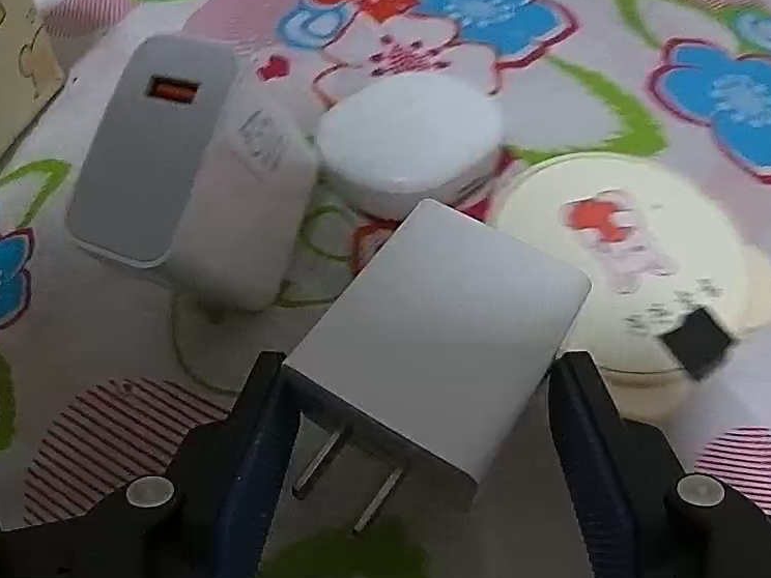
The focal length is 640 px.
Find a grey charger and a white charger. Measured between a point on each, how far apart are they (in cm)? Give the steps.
Grey charger: pixel (181, 172), depth: about 11.0 cm
White charger: pixel (451, 317), depth: about 11.0 cm
Offset in the image plane: about 5.5 cm
Depth offset = 11.0 - 11.0 = 0.0 cm
Distance = sqrt(offset in the image plane^2 + depth offset^2) = sqrt(5.5^2 + 0.0^2) = 5.5 cm
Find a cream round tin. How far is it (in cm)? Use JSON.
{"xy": [617, 244], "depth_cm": 16.0}
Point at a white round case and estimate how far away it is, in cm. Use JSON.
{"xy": [409, 141], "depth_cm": 17.3}
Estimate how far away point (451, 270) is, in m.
0.116
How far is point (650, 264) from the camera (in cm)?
15.5
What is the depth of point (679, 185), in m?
0.174
